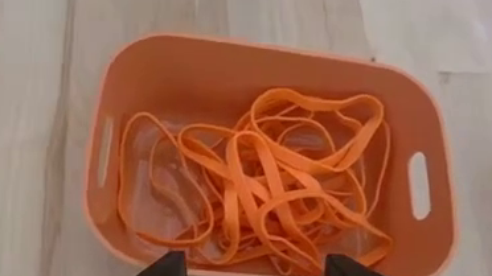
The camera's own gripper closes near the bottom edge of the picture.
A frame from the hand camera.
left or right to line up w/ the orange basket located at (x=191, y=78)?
Left, that's it.
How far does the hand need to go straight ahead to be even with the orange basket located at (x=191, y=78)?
Close to 0.121 metres.
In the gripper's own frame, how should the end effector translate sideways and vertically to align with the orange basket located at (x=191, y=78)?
The gripper should go 0.023 metres to the left and 0.037 metres up.
